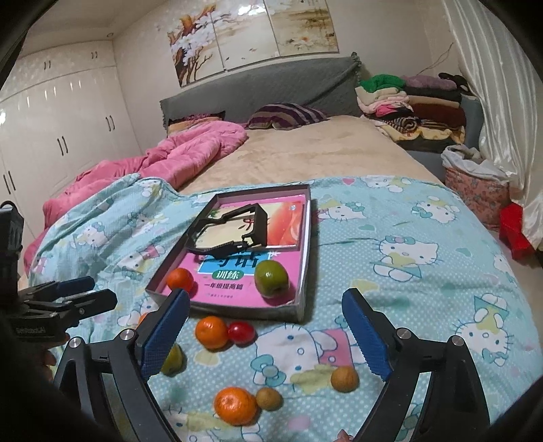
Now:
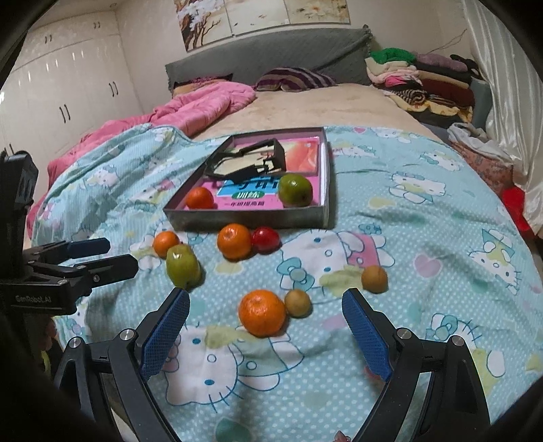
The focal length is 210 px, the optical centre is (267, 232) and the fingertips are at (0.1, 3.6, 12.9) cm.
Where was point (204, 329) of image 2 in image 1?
[185, 415]
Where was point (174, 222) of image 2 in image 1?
[157, 301]
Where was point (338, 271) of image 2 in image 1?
[308, 370]
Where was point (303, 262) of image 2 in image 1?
[275, 360]
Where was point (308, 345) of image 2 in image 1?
[274, 438]
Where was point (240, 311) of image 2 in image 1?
[214, 406]
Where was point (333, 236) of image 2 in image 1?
[306, 335]
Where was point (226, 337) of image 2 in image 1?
[204, 425]
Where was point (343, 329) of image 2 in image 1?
[304, 431]
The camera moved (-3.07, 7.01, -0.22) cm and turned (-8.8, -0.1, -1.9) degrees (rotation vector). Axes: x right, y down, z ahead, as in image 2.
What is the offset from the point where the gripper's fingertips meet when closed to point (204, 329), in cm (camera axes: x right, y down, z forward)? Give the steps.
Same point in image 1: (185, 415)
Lens distortion: too large to triangulate
Depth by eye ≈ 16.2 cm
Right of the camera ≈ -5.5 cm
Down from the camera ≈ 8.3 cm
From the fingertips = (right, down, depth) − fingertips = (-5.5, 8.3, 16.2) − (0.1, 3.6, 12.9) = (-5.6, 4.7, 3.3) cm
Would closing now pinch that exact spot? no
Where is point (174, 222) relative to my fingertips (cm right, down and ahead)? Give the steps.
Same point in image 1: (157, 301)
Lens distortion: too large to triangulate
Depth by eye ≈ 28.6 cm
Right of the camera ≈ -13.7 cm
Down from the camera ≈ -1.5 cm
From the fingertips = (right, down, depth) − fingertips = (-13.7, -1.5, 28.6) − (0.1, 3.6, 12.9) = (-13.8, -5.1, 15.7) cm
Would closing now pinch that exact spot? no
